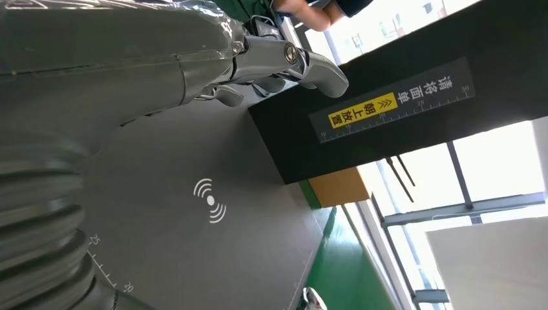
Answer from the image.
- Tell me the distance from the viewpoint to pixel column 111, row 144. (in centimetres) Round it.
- 25 centimetres
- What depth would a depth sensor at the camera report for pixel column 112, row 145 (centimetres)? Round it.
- 25 centimetres
